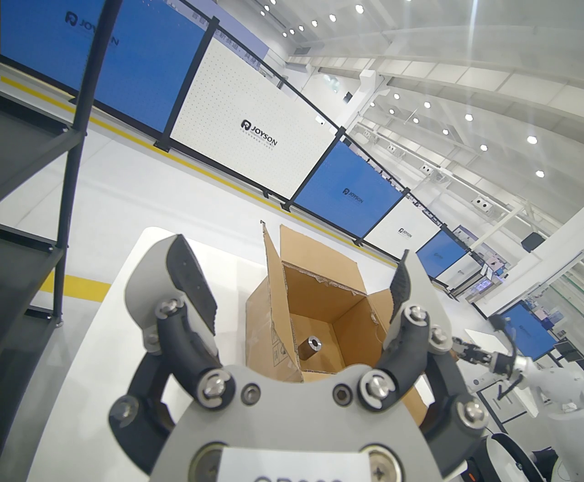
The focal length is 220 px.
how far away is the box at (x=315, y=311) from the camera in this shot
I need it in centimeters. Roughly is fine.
I'd estimate 63 centimeters.

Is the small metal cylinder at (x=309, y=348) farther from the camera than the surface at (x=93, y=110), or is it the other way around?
The farther one is the surface at (x=93, y=110).

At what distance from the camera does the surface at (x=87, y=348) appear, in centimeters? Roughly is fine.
Looks like 30 centimeters.

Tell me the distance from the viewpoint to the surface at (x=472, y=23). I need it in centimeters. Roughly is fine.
I'd estimate 348 centimeters.

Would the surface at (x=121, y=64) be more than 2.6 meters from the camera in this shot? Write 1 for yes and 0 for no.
0

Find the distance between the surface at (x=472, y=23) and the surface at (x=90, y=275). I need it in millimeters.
Roughly 6418 millimeters in a straight line.

